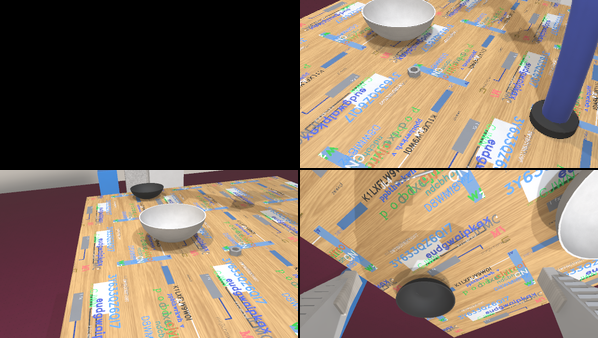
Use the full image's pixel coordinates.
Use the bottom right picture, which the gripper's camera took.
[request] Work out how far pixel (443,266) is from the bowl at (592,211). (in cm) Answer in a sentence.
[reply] The Euclidean distance from pixel (443,266) to the bowl at (592,211) measures 31.0 centimeters.
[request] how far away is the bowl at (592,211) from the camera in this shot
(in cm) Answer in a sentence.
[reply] Seen from the camera, the bowl at (592,211) lies at a depth of 31.7 centimeters.
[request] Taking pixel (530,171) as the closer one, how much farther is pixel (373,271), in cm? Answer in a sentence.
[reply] Relative to pixel (530,171), pixel (373,271) is further back by 12.2 centimeters.
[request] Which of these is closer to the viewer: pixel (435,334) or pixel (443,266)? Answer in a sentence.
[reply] Between pixel (435,334) and pixel (443,266), the lens is nearest to pixel (443,266).
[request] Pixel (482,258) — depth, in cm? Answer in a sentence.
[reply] Pixel (482,258) appears at a camera distance of 38.3 centimeters.
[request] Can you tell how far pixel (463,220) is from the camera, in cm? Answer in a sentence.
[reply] The picture puts pixel (463,220) at a depth of 32.3 centimeters.
